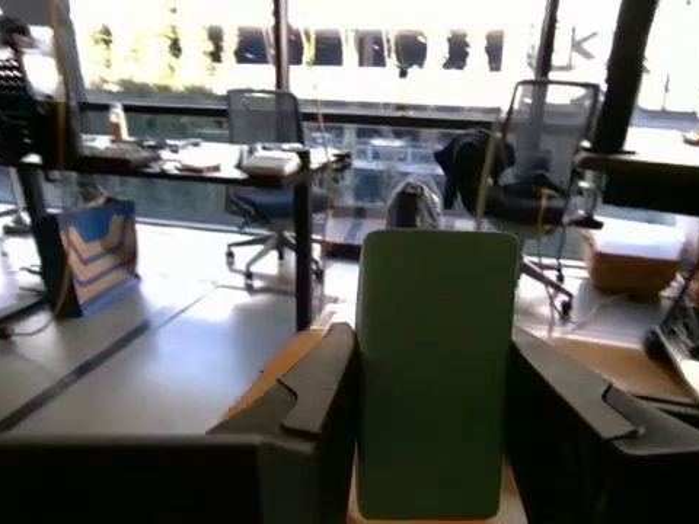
Any idea how far the flat green block @ column 434, row 291 is from the spot at column 417, row 428 (feet)? Leave out the unit. -> 0.1
How far away does the flat green block @ column 434, row 291 sit from the point where this was shot (feet)? Leave out the unit. -> 0.3
Please report the distance between the lens and the spot at column 174, row 382. [feet] Leave out the unit. -> 6.0
please estimate depth for the spot at column 584, row 56
[feet] Leave out the unit. -> 8.3
How far is the spot at column 48, row 411 from where the picture was taken (feet)? Leave out the unit. -> 5.4
Is distance camera to the spot at column 411, row 424 smaller than 0.44 ft? (yes/no) -> yes
What's the as-the-crow-flies distance from the spot at column 584, row 56 to the spot at column 411, row 424 (feet)? Leave out the unit. -> 9.8
Estimate the distance between the camera and the spot at column 431, row 41. [feet] Leave out the unit. -> 8.9
